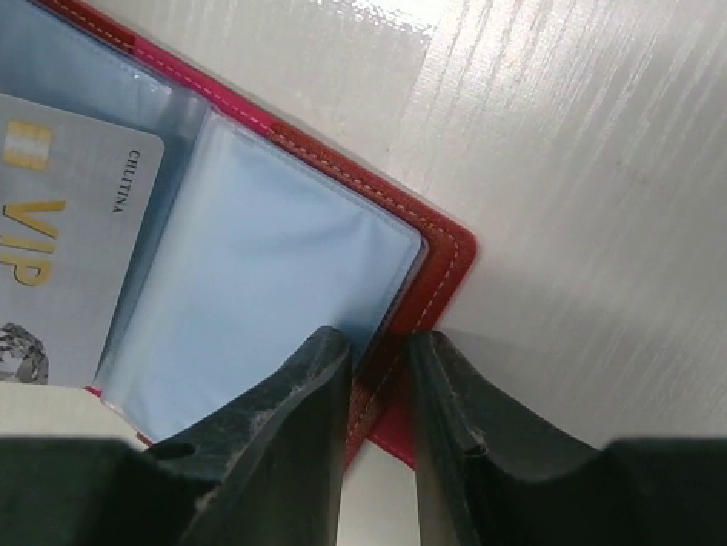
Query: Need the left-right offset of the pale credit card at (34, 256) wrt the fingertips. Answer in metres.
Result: left 0.088
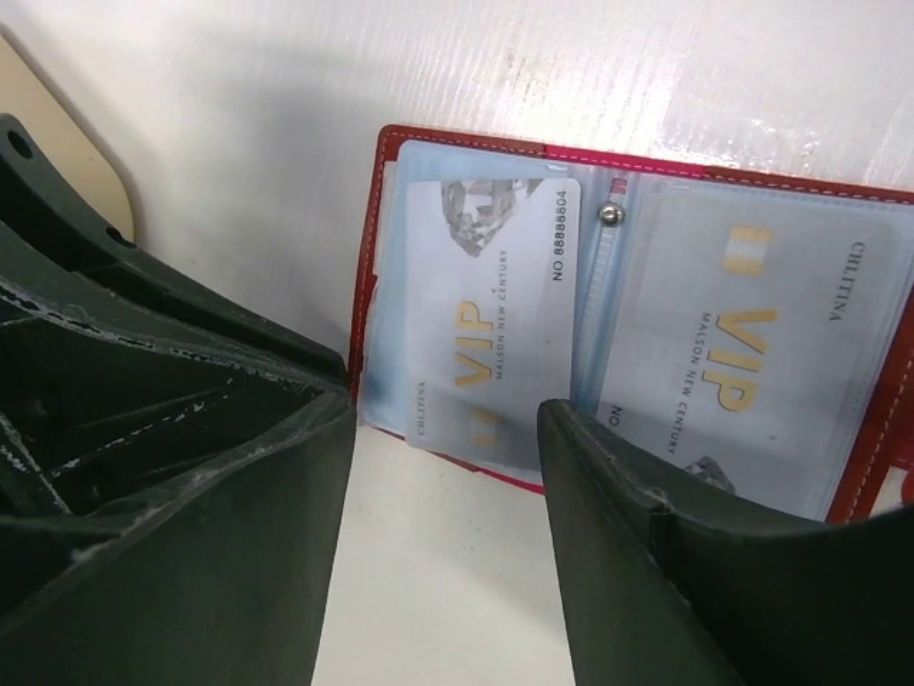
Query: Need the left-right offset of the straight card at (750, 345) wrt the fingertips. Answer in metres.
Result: right 0.078
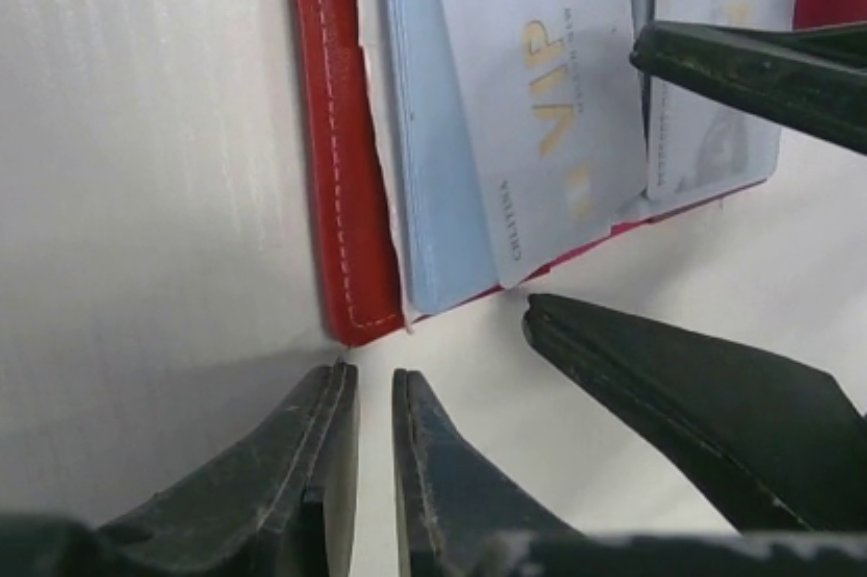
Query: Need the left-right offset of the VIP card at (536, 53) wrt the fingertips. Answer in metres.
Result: right 0.036
